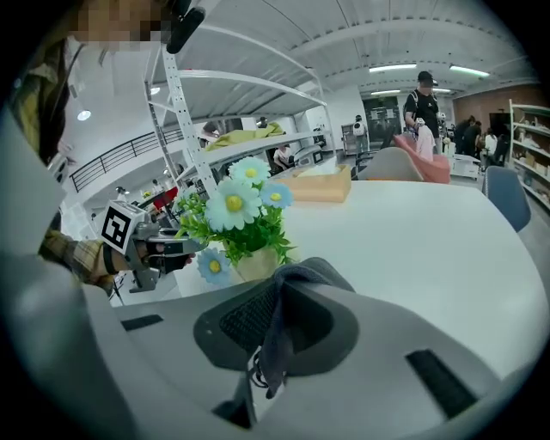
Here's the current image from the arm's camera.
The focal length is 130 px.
Farther one, the spot at pixel (174, 241) or the spot at pixel (266, 112)? the spot at pixel (266, 112)
Which of these two is further from the camera: the spot at pixel (358, 285), the spot at pixel (342, 264)? the spot at pixel (342, 264)
What distance is the spot at pixel (239, 109) from the camera at? 102.5 cm
Work out how far the spot at pixel (316, 296) is from the spot at pixel (266, 112). 181.8 cm
So how much further back is the spot at pixel (186, 129) than the spot at pixel (316, 296), then? 32.0 cm
Not the pixel distance, the real one: how far is the spot at pixel (186, 129) from the spot at pixel (342, 264)? 66.2 cm
